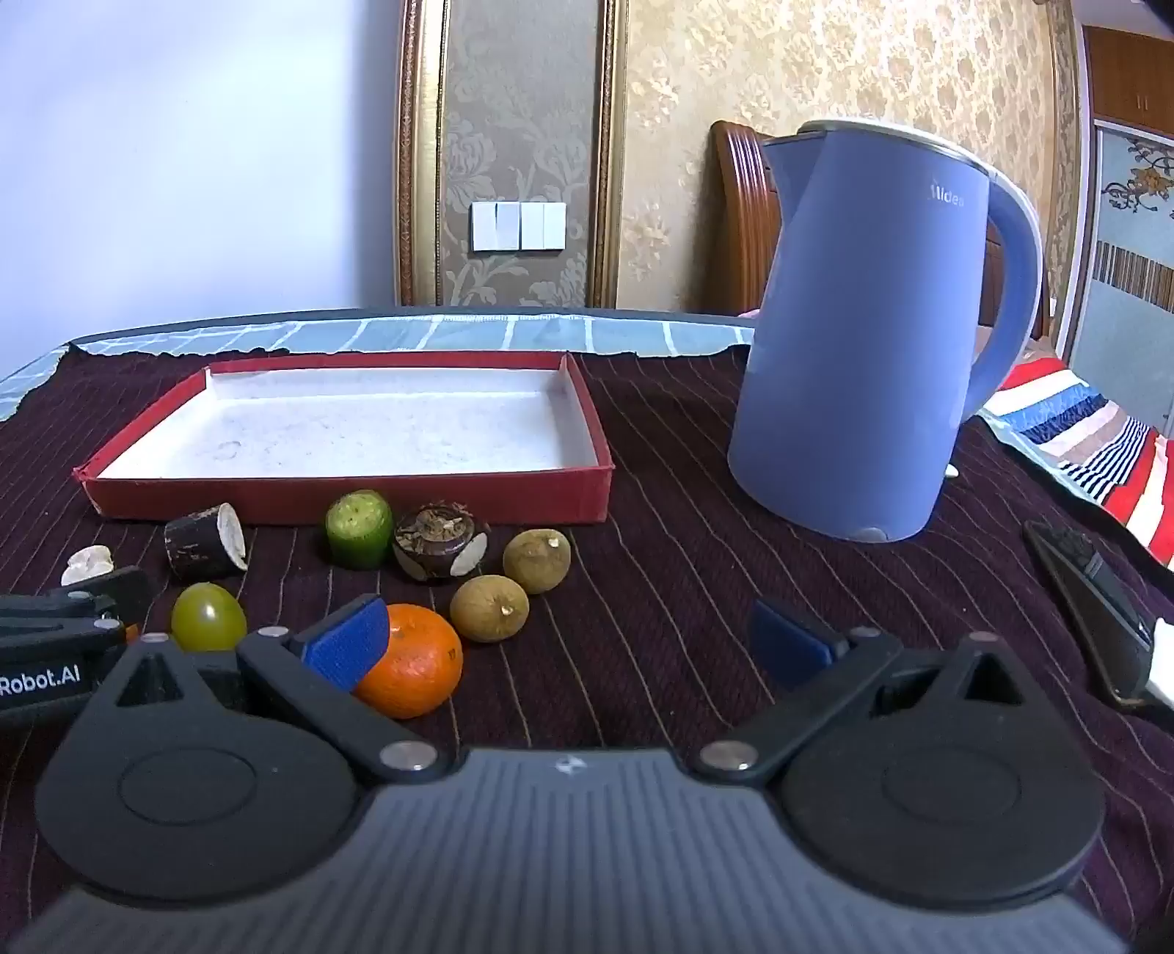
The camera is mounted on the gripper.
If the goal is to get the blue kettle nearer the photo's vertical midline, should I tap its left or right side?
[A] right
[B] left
[A] right
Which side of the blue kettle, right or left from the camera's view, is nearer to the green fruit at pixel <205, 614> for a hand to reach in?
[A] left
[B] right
[A] left
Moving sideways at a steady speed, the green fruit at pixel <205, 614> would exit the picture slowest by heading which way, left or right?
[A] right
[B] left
[A] right
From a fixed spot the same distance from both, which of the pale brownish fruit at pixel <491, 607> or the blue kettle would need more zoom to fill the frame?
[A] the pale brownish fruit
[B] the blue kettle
[A] the pale brownish fruit
